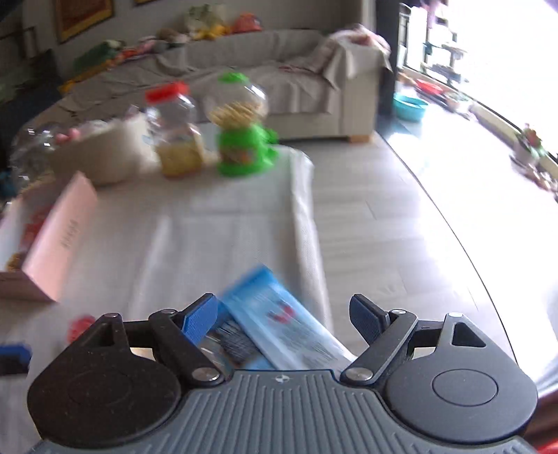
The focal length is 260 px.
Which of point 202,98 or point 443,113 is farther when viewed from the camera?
point 443,113

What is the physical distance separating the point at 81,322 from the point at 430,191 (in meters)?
1.457

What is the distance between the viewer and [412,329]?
8.0cm

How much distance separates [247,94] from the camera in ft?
1.032

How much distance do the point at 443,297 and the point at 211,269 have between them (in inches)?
33.29

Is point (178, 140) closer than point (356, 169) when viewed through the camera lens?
Yes

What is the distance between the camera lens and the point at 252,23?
1475 millimetres

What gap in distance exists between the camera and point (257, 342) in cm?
19.4

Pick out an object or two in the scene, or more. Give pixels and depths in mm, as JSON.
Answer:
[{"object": "green candy dispenser", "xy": [241, 136], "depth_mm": 351}, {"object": "red-lidded jar", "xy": [176, 134], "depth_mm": 349}, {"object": "sofa", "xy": [279, 87], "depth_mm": 1251}, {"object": "blue snack packet", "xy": [286, 328], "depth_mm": 205}, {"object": "white bowl", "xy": [101, 154], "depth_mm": 350}, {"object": "pink box", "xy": [59, 238], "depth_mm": 261}]

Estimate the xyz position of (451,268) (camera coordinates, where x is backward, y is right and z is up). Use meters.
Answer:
(-0.864, 0.662, -0.124)

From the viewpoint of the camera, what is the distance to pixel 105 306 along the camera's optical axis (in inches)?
9.20

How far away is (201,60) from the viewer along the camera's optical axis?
1.559 m

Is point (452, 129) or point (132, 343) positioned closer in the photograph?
point (132, 343)

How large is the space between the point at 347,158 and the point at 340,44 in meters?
0.678

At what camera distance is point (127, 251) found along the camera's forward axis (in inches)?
11.36

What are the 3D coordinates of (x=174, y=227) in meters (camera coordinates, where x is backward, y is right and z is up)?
(-0.313, -0.138, 0.011)

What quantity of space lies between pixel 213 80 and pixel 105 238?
1.401 metres

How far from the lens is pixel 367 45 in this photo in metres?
1.103
